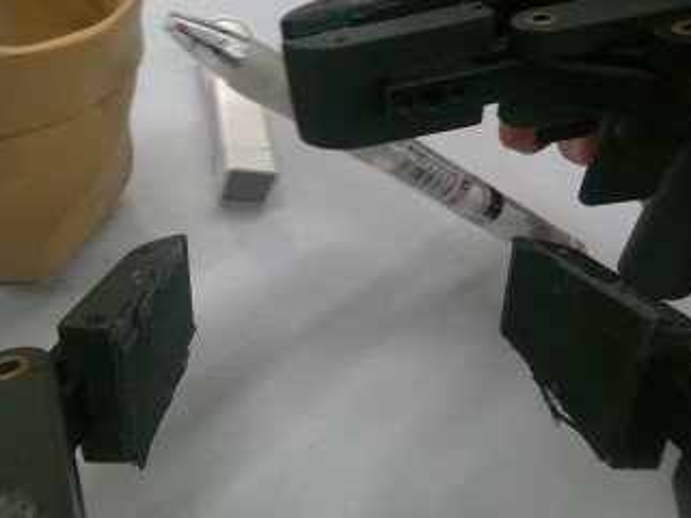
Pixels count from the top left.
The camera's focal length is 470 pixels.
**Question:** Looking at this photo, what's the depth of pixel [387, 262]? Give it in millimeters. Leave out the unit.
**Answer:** 194

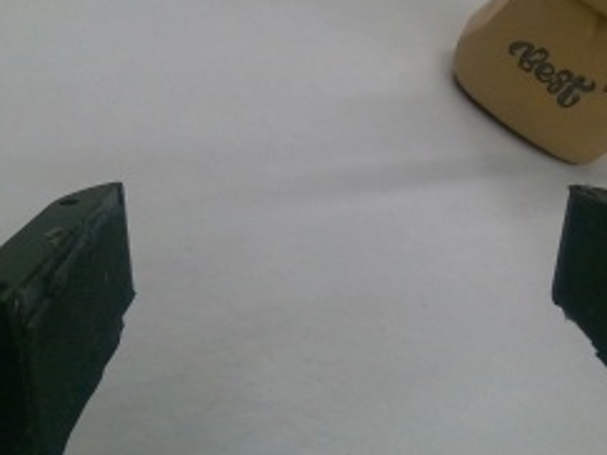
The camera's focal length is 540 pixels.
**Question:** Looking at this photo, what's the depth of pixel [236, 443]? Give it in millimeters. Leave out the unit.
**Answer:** 132

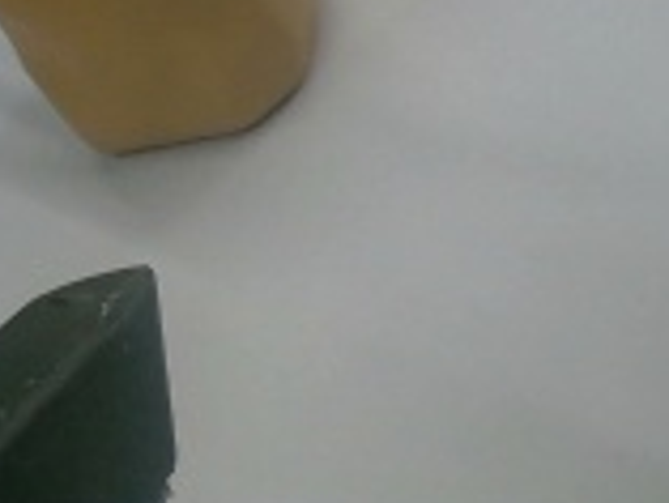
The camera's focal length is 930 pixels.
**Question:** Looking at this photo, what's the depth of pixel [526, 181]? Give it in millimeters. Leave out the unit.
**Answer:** 201

